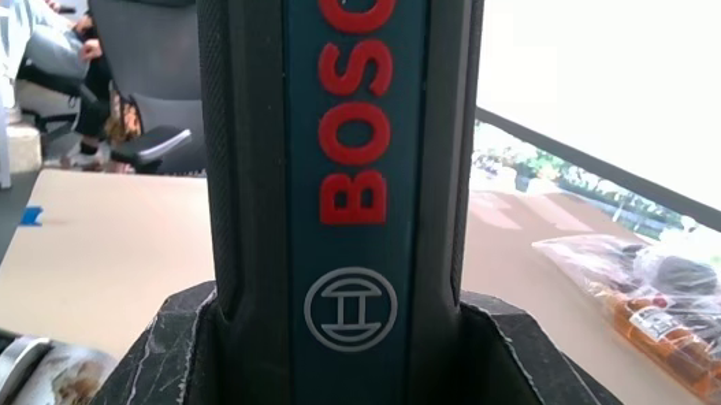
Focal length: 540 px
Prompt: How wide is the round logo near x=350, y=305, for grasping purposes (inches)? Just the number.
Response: 0.5

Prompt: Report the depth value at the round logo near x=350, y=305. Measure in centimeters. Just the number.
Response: 6.7

